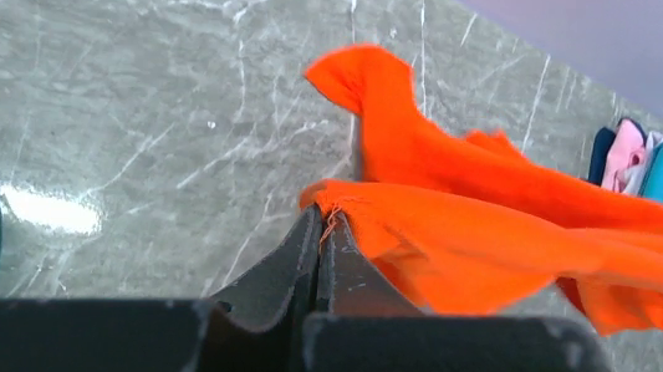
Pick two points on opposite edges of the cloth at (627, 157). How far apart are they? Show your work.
Physical size: about 4.0 cm
Endpoints: (610, 151), (638, 162)
Size in pixels = sqrt((638 - 610)^2 + (162 - 151)^2) = 30 px
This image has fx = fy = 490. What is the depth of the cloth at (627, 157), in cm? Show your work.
Distance from the camera = focal length * physical size / size in pixels = 490 * 4.0 / 30 = 65.3 cm
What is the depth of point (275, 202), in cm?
46.9
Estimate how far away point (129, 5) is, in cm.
43.6
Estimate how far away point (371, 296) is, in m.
0.083
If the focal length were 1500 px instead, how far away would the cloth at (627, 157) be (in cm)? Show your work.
Distance from the camera = focal length * physical size / size in pixels = 1500 * 4.0 / 30 = 200.0 cm
